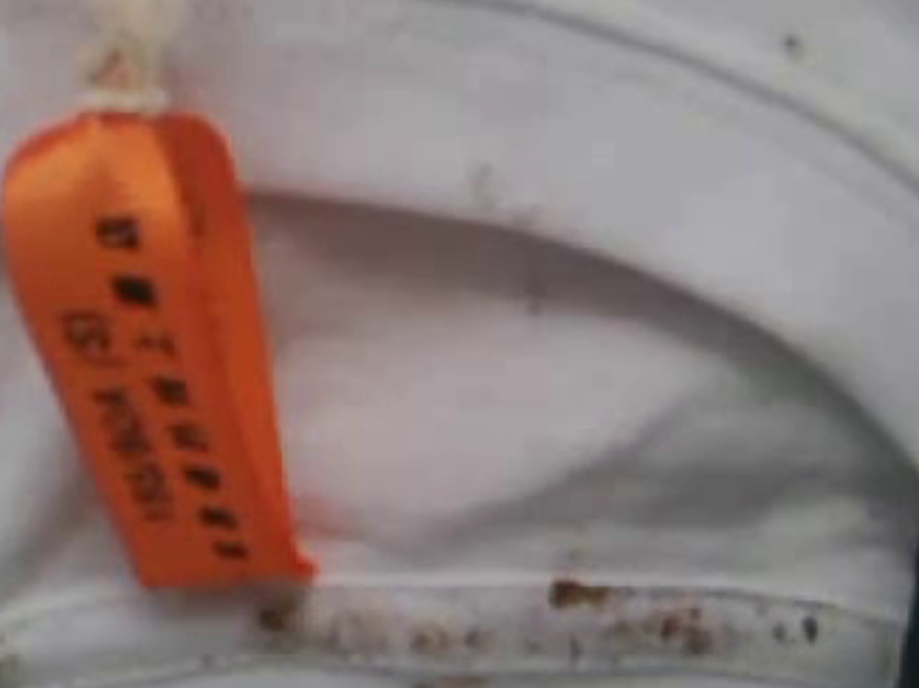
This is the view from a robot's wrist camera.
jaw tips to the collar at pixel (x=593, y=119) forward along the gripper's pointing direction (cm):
1.3
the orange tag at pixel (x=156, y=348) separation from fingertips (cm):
3.5
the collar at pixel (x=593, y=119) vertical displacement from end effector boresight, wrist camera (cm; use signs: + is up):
+4.1
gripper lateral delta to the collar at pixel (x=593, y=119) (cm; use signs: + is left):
-1.8
